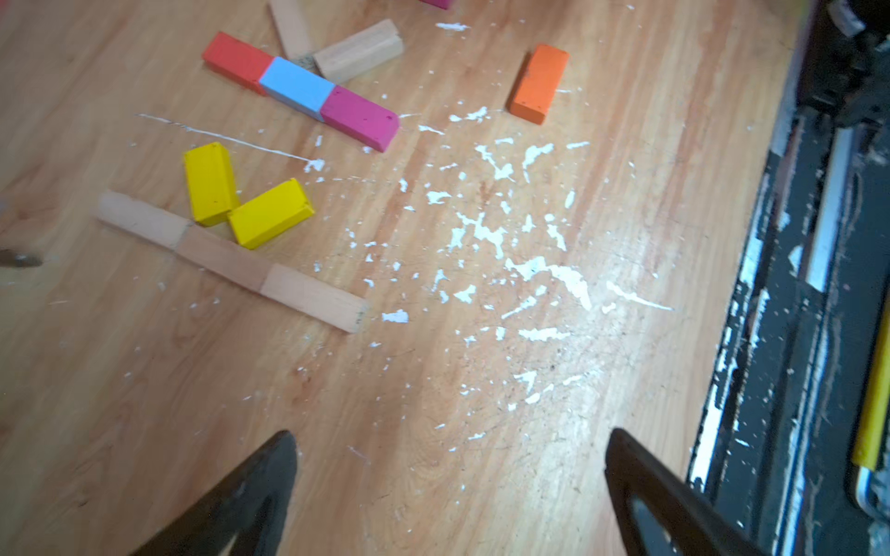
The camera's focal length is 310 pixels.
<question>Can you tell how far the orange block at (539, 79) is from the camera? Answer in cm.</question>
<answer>26.4 cm</answer>
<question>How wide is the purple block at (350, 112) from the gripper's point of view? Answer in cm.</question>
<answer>3.2 cm</answer>
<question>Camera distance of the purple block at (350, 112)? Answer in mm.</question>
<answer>259 mm</answer>
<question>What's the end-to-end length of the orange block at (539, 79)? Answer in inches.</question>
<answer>2.5 in</answer>
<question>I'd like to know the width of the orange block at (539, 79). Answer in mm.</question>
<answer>32 mm</answer>
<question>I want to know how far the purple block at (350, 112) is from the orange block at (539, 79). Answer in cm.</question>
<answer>16.1 cm</answer>
